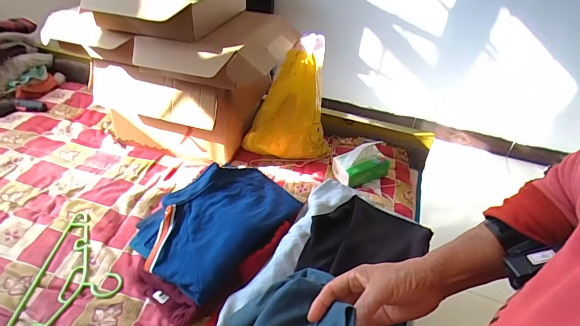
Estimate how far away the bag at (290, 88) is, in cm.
107.0
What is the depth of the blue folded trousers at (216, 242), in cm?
79.7
